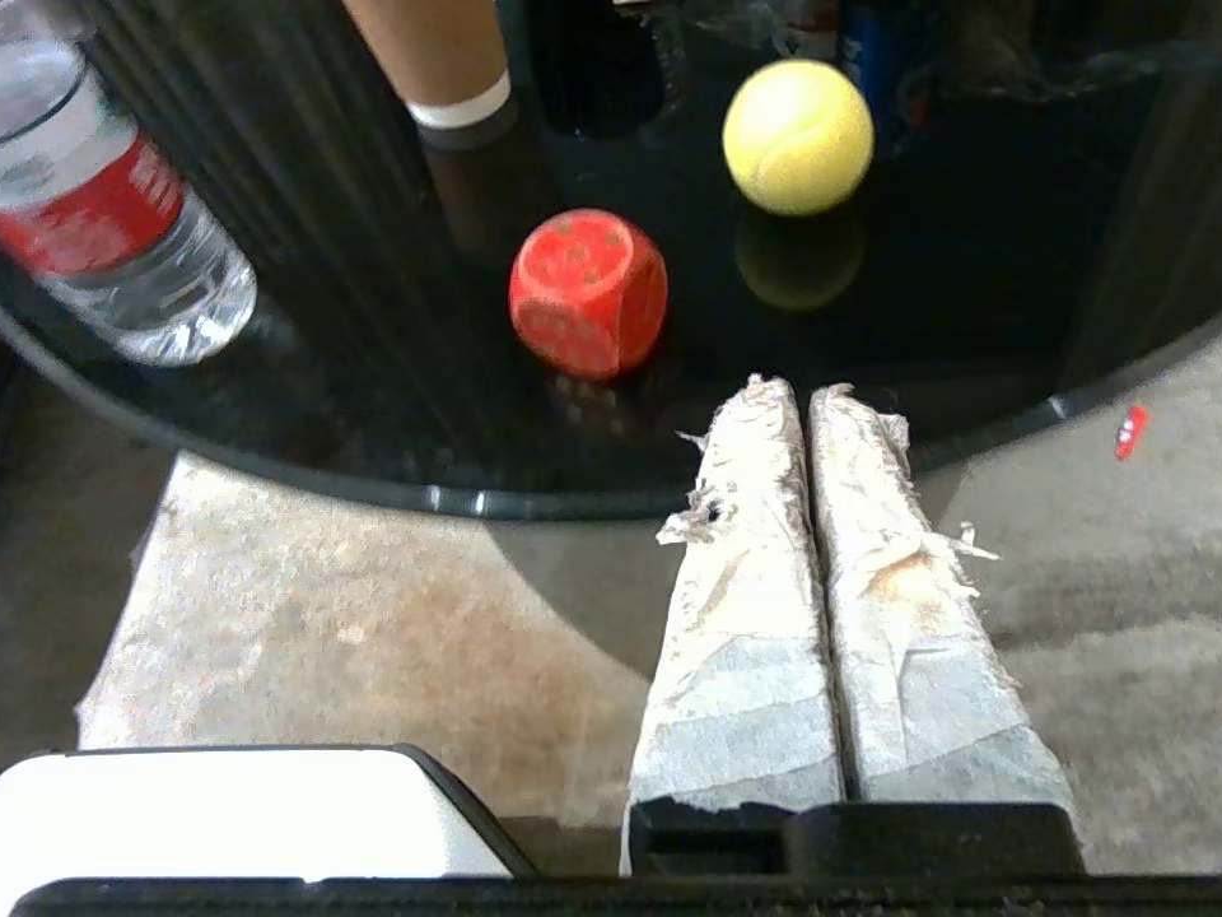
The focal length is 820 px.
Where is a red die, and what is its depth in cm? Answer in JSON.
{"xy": [588, 293], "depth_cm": 30.9}
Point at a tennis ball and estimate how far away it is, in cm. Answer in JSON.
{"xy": [798, 138], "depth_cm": 34.1}
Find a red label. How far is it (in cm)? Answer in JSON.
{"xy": [77, 217], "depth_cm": 30.0}
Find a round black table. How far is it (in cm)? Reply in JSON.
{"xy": [332, 446], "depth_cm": 34.2}
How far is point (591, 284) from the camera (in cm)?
31.1
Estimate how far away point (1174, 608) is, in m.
0.71
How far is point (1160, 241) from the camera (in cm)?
36.9
